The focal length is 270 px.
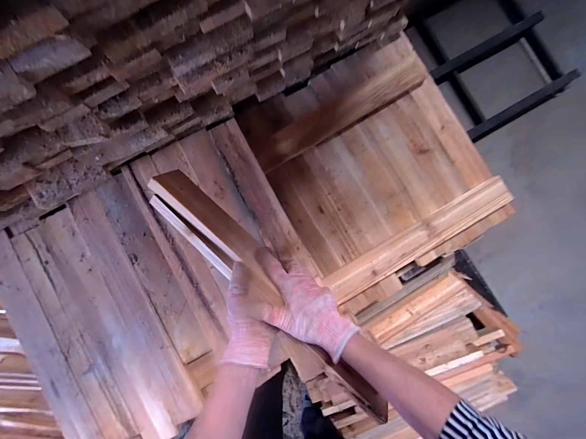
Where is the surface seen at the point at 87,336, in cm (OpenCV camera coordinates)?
(-39.2, 22.4, 51.4)

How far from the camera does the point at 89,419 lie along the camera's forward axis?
0.508 metres

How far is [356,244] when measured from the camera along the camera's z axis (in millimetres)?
587

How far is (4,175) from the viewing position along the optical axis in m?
0.380

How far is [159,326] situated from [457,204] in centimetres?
67.1

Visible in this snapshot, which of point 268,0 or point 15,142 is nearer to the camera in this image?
point 268,0

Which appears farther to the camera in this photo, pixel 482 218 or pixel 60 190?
pixel 482 218

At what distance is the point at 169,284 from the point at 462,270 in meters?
1.092

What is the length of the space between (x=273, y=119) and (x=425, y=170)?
0.364 metres

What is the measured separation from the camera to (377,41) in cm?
61.9

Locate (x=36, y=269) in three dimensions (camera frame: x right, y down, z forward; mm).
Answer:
(-488, 96, 513)

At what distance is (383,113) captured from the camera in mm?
610

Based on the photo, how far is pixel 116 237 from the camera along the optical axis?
1.714 feet

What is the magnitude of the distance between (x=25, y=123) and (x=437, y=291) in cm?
98.3

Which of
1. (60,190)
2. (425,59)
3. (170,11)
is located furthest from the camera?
(425,59)

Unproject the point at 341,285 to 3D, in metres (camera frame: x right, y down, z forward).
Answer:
(0.100, 0.137, 0.558)

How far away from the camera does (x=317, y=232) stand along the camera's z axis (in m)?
0.581

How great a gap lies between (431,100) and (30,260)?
902mm

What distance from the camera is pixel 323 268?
57.4 cm

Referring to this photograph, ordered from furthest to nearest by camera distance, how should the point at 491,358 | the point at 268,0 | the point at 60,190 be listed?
the point at 491,358 > the point at 60,190 > the point at 268,0

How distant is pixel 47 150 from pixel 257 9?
13.89 inches

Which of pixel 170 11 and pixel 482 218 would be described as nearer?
pixel 170 11

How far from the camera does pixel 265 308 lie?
1.265 ft
